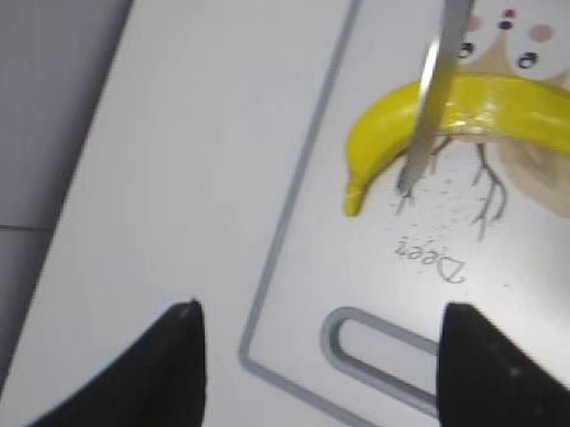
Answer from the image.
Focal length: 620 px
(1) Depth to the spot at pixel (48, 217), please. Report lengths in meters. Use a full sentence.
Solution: The distance from the camera to the spot at pixel (48, 217) is 0.584 m.
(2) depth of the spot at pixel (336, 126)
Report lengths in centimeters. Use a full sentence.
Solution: Measured from the camera, the spot at pixel (336, 126) is 42.3 cm away.
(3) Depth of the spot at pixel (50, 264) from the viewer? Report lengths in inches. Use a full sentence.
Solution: The spot at pixel (50, 264) sits 22.2 in from the camera.
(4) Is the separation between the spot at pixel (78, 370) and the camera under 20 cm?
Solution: no
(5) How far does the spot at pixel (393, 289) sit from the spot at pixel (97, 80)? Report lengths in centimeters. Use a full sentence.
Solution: distance from the spot at pixel (97, 80) to the spot at pixel (393, 289) is roughly 34.5 cm
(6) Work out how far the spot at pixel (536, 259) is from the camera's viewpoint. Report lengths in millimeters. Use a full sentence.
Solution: The spot at pixel (536, 259) has a depth from the camera of 348 mm.
